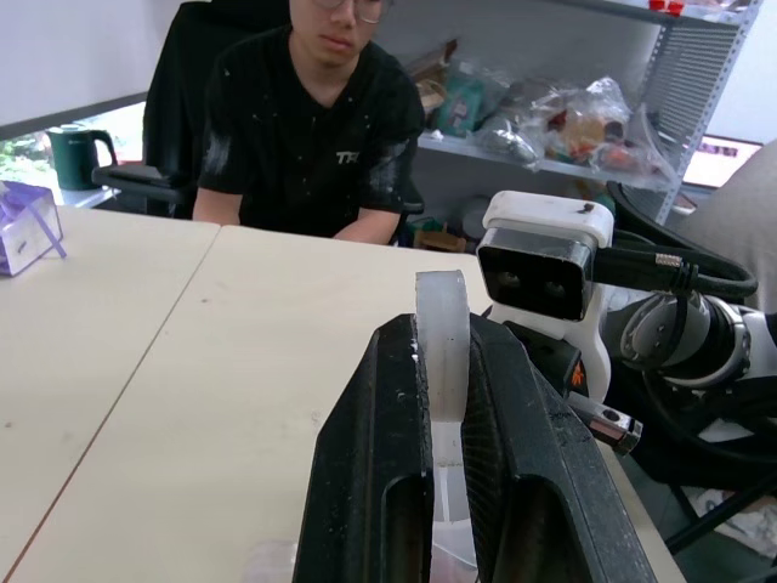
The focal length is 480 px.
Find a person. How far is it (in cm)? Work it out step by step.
Position in the image: (308, 122)
Edge pixels: (207, 102), (423, 127)
Size in pixels = sqrt((423 - 207)^2 + (127 - 102)^2) = 217 px
True size: about 39.5 cm
Depth = focal length * true size / size in pixels = 480 * 39.5 / 217 = 87.4 cm
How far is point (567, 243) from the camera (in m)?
0.175
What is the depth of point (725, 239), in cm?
85.7
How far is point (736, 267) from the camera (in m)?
0.179
